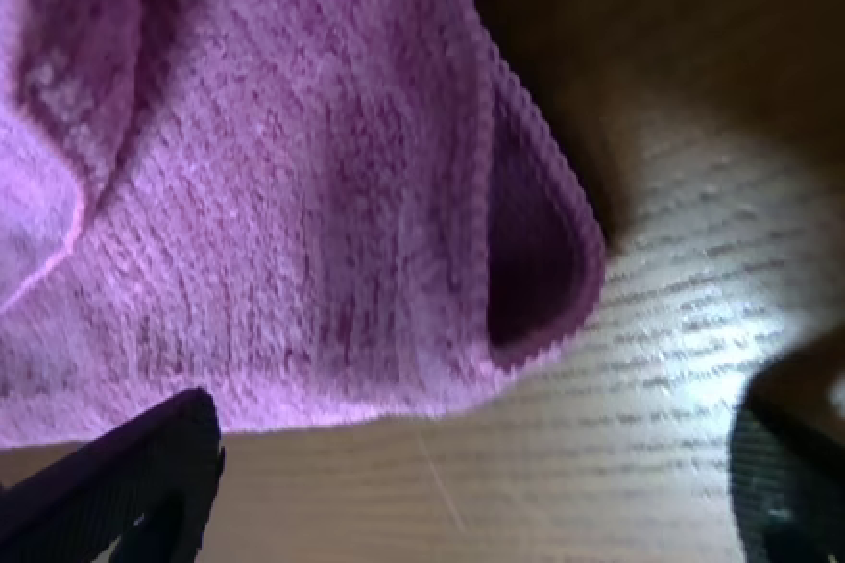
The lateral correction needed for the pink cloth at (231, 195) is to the left.
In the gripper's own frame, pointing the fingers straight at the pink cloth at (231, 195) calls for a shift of 4.9 cm to the left and 2.2 cm up.
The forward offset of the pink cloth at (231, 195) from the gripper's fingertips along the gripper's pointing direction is 4.5 cm.
